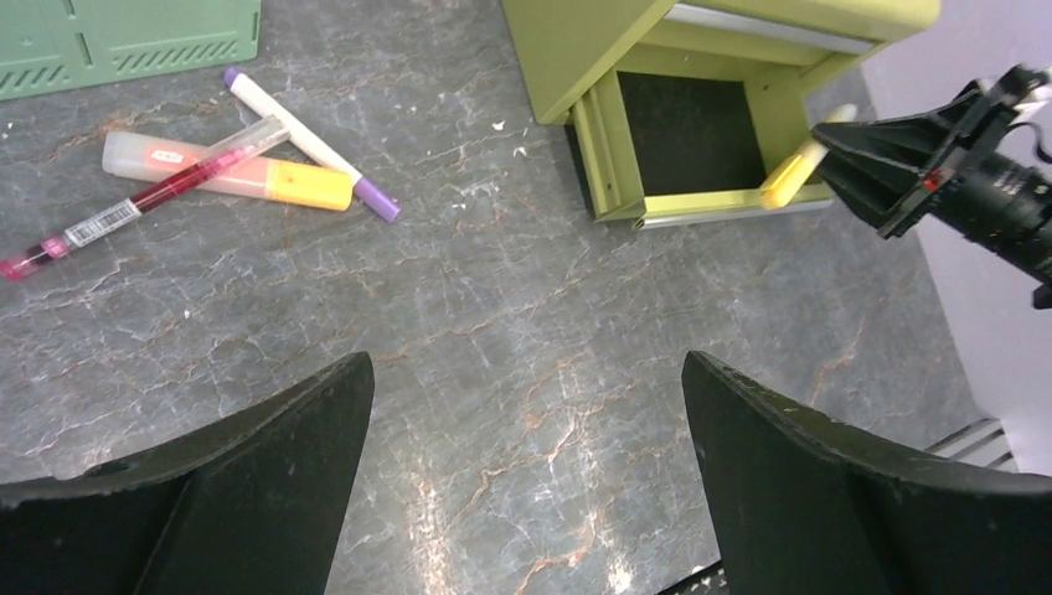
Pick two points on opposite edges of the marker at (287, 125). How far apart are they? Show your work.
True span: about 12.3 cm
Opposite edges: (226, 73), (395, 216)
Span in pixels = sqrt((395 - 226)^2 + (216 - 73)^2) = 221 px
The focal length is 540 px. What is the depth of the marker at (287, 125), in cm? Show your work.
Distance = focal length * true span / span in pixels = 540 * 12.3 / 221 = 30.1 cm
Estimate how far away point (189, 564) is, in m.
0.070
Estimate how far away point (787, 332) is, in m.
0.509
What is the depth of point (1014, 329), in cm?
64.7
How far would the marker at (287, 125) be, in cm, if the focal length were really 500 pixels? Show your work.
Distance = focal length * true span / span in pixels = 500 * 12.3 / 221 = 27.8 cm
